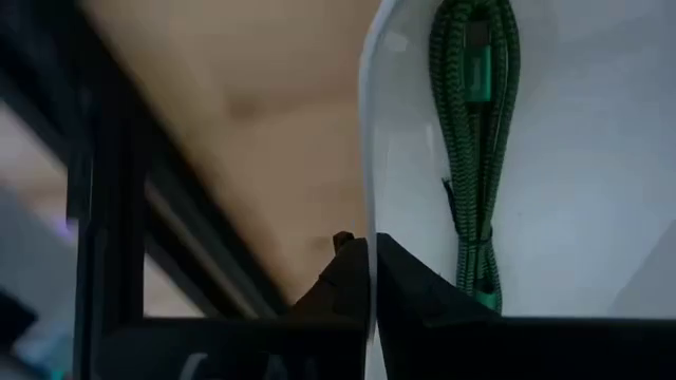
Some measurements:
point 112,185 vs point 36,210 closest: point 112,185
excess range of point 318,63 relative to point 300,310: 3.7 inches
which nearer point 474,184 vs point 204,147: point 474,184
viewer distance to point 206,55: 6.5 inches
